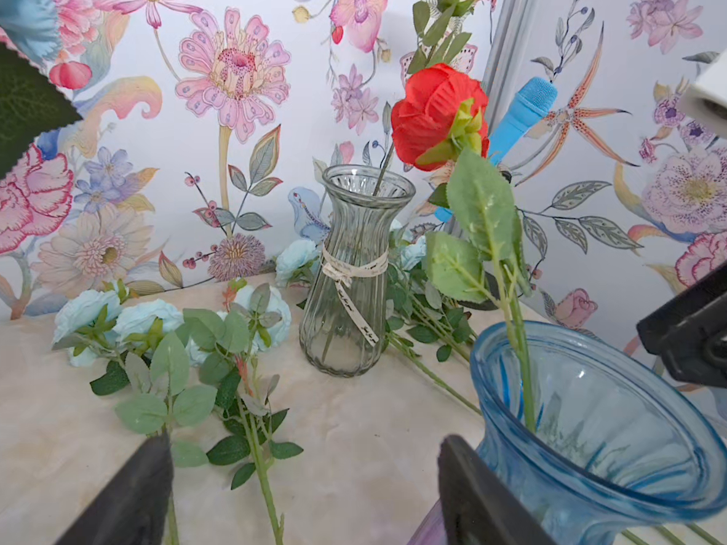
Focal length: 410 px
**Question:** What's the approach-axis offset to the red rose at (x=436, y=119) from the fingertips? Round it.
**Answer:** approx. 9 inches

**Question:** how much to nudge the hand left or right for the red rose at (x=436, y=119)
Round it.
**Answer:** 4 inches to the right

**Question:** To line the tool tip up with the red rose at (x=436, y=119), do you move up or down in the image?
**Answer:** up

**Question:** Tell me the gap between the fingertips and the vase at (x=342, y=326). Round it.
**Answer:** approx. 14 inches

